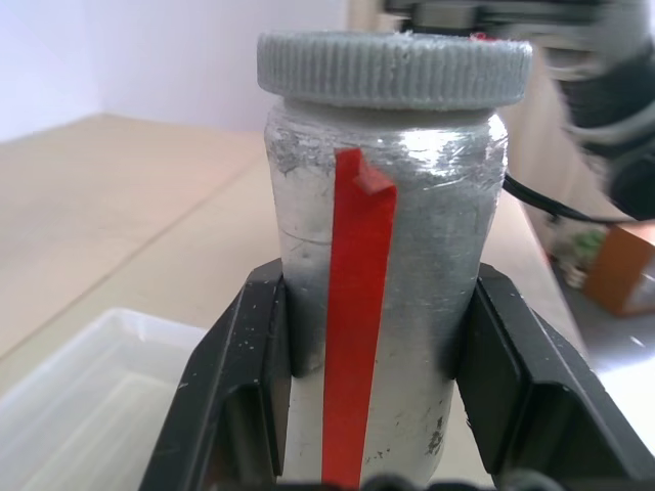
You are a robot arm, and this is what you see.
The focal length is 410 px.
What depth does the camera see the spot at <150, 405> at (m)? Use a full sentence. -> In this image, the depth of the spot at <150, 405> is roughly 0.231 metres.
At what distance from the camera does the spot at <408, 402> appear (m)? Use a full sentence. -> In this image, the depth of the spot at <408, 402> is roughly 0.081 metres.
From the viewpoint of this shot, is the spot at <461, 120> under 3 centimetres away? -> no
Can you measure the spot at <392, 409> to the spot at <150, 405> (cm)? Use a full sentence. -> The spot at <392, 409> and the spot at <150, 405> are 19.8 centimetres apart.
